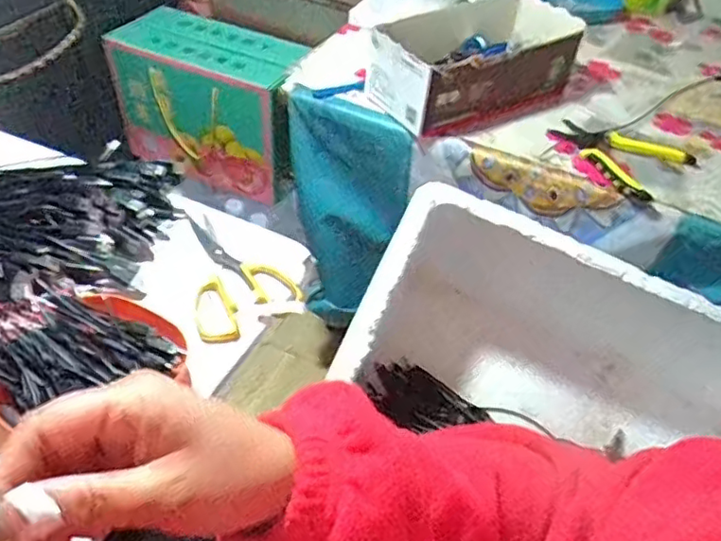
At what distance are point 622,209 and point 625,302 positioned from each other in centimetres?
10.8

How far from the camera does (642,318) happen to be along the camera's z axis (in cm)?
70.7

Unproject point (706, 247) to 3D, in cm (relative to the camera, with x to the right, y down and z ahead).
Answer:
(39.8, -2.7, 71.4)

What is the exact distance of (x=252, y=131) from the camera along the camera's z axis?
101.9cm

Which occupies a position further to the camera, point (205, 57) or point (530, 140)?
point (205, 57)

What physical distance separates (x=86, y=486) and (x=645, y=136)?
0.76 m

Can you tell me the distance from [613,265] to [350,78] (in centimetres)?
42.5

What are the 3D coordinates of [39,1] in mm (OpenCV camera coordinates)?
(-462, -387, 893)

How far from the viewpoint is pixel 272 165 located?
3.451 feet

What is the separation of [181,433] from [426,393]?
1.770 ft

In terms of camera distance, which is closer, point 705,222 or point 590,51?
point 705,222

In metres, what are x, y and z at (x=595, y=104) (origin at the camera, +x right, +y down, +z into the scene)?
(0.315, -0.222, 0.830)

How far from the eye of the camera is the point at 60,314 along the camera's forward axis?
0.52 meters

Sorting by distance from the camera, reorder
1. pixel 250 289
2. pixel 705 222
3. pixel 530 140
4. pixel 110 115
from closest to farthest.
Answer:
pixel 250 289 < pixel 705 222 < pixel 530 140 < pixel 110 115

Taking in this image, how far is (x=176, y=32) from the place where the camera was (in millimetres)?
1075

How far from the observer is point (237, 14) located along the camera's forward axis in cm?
113.2

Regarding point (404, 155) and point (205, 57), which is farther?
point (205, 57)

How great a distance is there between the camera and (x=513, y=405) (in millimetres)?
814

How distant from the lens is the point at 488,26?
3.088ft

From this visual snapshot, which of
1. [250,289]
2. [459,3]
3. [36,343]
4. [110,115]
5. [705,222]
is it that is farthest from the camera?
[110,115]

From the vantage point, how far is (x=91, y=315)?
20.52 inches

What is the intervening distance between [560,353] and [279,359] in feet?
1.76

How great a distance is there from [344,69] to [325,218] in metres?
0.21
